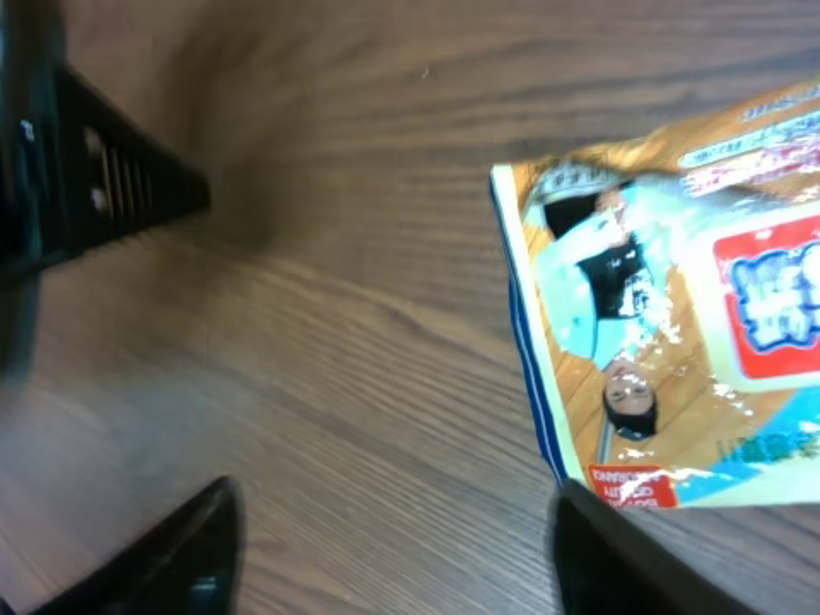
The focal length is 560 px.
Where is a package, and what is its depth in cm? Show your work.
Position in the image: (726, 241)
Opposite edges: (718, 112), (731, 505)
Size in pixels = √((731 - 718)² + (505 - 112)²) = 393 px
Real size ≈ 13.7 cm
Depth = focal length · real size / size in pixels = 560 · 13.7 / 393 = 19.5 cm
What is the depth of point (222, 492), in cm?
8.7
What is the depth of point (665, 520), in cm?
20.8
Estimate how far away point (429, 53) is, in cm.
24.8
